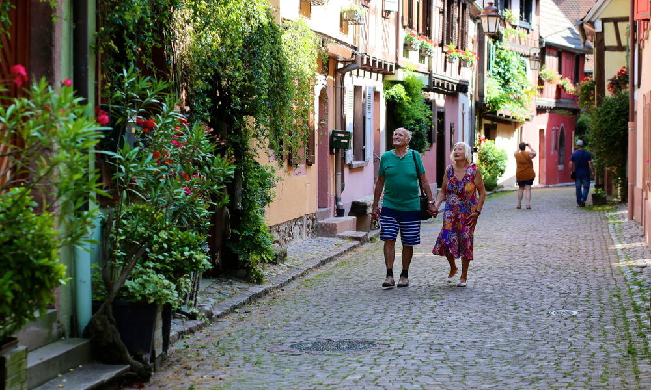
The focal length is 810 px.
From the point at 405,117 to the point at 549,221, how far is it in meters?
4.44

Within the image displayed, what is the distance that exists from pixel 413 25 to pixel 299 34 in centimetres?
1167

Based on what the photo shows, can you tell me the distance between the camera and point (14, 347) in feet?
13.8

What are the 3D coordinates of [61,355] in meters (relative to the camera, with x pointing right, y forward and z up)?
(-1.61, 4.92, -0.98)

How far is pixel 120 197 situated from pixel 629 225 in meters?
12.5

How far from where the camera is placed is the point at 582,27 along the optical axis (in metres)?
27.4

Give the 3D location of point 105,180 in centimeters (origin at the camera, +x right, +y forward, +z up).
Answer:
(-167, 616, 11)

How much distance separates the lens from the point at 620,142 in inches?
778

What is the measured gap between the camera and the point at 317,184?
14500mm

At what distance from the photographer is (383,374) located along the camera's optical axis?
207 inches

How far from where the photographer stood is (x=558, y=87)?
3966 centimetres

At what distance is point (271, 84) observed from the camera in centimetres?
864

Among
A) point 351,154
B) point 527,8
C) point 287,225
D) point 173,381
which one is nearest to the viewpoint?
point 173,381

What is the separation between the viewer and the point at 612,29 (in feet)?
79.3

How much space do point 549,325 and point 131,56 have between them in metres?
4.09

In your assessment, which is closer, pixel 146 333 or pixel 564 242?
pixel 146 333

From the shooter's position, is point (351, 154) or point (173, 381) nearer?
point (173, 381)

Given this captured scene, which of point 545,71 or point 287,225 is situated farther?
point 545,71

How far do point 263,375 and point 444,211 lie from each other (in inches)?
163

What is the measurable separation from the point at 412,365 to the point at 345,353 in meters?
0.61

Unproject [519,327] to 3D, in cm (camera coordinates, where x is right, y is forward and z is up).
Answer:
(162, 674, -111)

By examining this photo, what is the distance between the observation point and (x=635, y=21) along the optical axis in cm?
1750

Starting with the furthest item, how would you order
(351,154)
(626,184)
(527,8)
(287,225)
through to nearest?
(527,8), (626,184), (351,154), (287,225)
